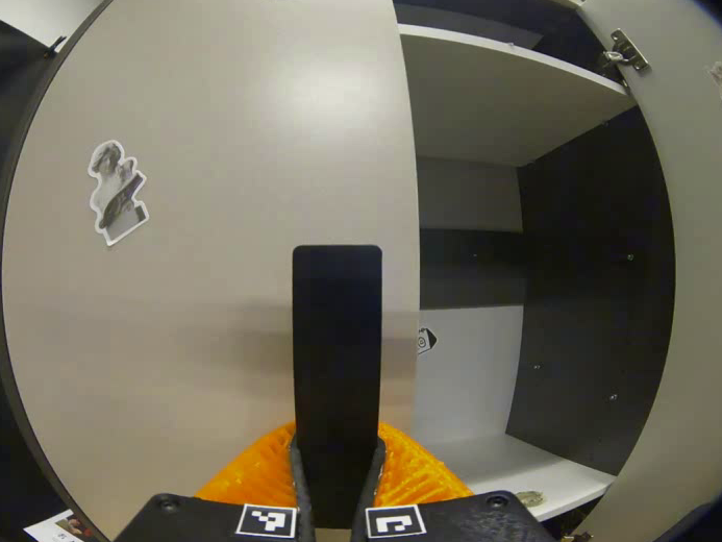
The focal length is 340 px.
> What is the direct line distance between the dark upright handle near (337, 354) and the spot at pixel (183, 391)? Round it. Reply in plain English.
About 8 centimeters, straight-line.
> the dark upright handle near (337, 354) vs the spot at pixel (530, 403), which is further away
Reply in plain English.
The spot at pixel (530, 403) is the more distant one.
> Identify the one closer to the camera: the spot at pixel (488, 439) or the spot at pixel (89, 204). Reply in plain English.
The spot at pixel (89, 204) is closer to the camera.
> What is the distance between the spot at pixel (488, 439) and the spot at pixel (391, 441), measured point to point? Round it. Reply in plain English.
About 46 centimeters apart.
